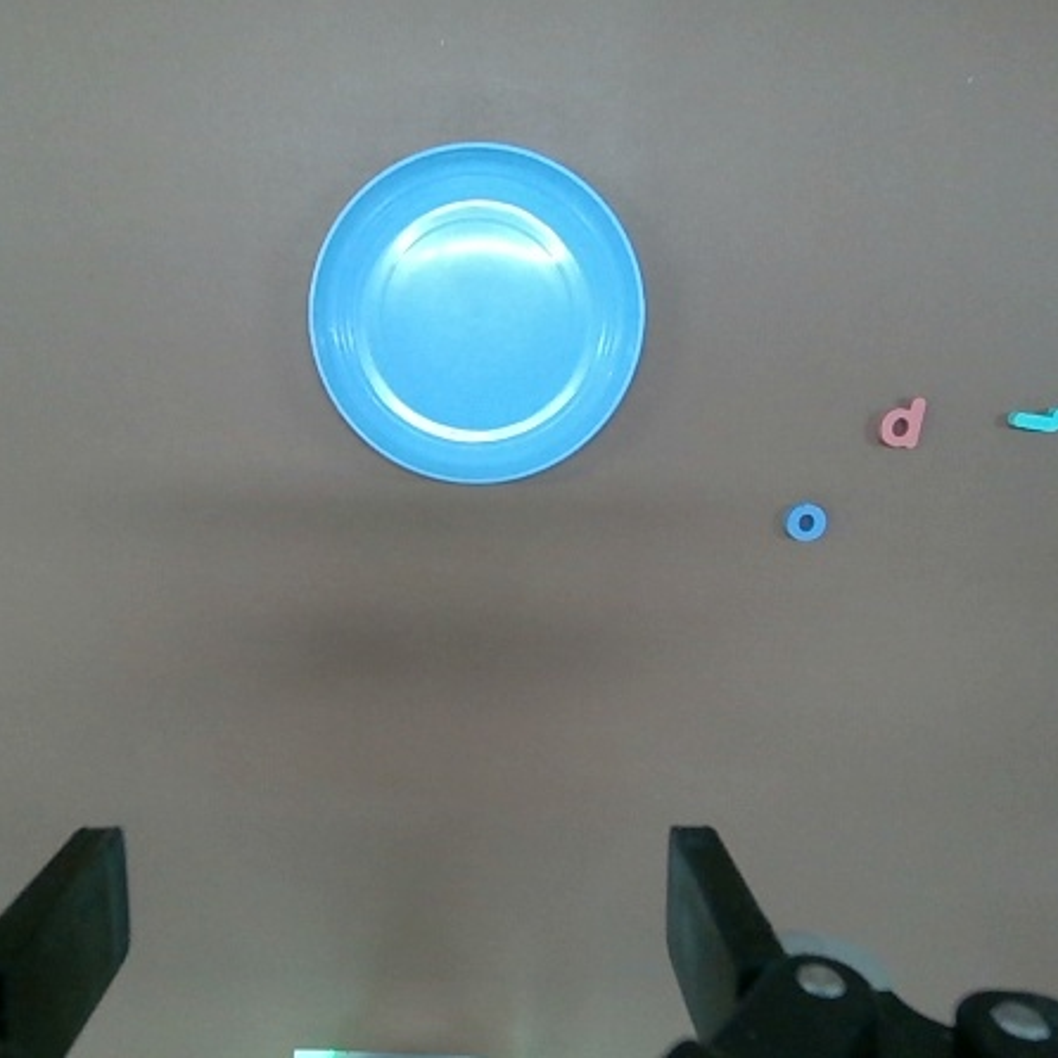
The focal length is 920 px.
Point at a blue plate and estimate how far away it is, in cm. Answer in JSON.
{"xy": [480, 297], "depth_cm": 55.8}
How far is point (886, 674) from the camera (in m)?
0.62
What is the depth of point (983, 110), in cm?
53.9
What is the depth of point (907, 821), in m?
0.64
